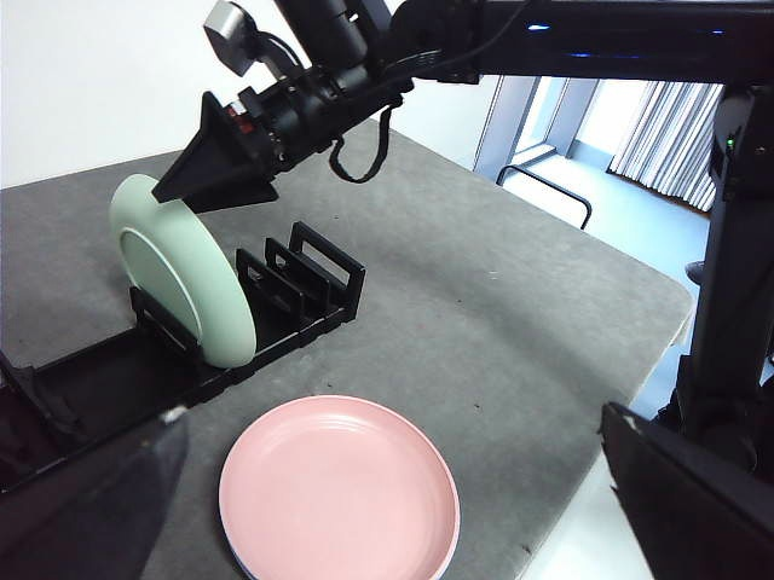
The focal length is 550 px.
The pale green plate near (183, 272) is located 36.1 cm from the end effector's fingertips.
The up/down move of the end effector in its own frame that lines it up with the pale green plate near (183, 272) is 6.9 cm down.
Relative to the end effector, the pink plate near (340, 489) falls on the left.
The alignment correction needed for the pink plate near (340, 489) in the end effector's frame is 5.1 cm left and 27.0 cm down.
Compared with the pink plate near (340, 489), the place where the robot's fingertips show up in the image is higher.
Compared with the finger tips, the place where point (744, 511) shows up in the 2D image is lower.
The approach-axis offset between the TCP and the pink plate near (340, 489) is 29.5 cm.
